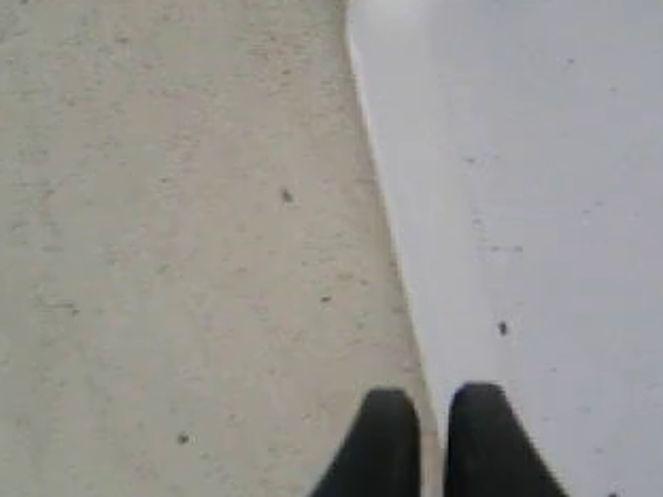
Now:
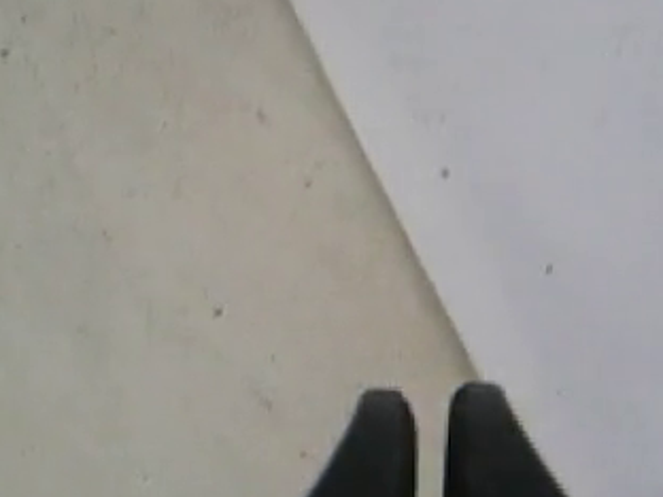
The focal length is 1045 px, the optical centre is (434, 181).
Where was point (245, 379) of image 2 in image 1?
out of view
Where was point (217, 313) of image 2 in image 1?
[183, 439]
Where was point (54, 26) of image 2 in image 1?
[58, 18]
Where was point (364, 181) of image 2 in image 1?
[402, 313]
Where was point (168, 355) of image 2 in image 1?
[117, 477]
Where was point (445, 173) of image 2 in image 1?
[502, 327]
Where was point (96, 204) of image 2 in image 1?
[68, 261]
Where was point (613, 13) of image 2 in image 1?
out of view
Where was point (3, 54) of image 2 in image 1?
out of view
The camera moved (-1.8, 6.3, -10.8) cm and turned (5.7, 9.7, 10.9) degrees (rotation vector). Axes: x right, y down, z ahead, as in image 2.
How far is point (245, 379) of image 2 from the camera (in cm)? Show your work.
Match in image 1: out of view, so can't triangulate
Depth ≈ 35.6 cm
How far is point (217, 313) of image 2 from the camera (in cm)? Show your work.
Match in image 1: (183, 439)
Lens distortion: small
Corrected for the turn = (183, 439) rotated by (-5.7, -9.7, -10.9) degrees = (45, 635)
Disparity in y = 635 − 313 = 322 px
Pixels from centre = 635 − 181 = 454 px
Depth = (focal length × move down − pixels from centre × move ahead) ÷ disparity = (1045 × 6.3 − 454 × (-10.8)) ÷ 322 = (6583.5 − (-4903.2)) ÷ 322 = 11486.7 ÷ 322 = 35.7 cm
